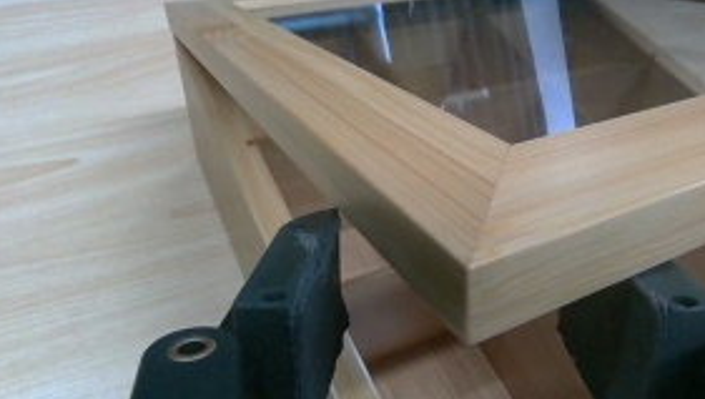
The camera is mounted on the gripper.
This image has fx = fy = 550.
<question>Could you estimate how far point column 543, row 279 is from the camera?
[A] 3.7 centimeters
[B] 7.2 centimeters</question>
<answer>B</answer>
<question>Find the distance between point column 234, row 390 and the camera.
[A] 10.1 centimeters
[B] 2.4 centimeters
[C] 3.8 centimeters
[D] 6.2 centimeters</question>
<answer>D</answer>
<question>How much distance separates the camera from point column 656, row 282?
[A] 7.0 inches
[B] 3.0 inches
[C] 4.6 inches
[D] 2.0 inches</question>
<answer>B</answer>
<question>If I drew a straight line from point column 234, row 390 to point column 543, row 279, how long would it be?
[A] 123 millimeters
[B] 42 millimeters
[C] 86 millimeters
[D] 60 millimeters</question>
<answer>B</answer>
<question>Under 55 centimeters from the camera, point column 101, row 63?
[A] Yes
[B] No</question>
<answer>A</answer>
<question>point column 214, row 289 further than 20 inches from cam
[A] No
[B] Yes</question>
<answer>A</answer>
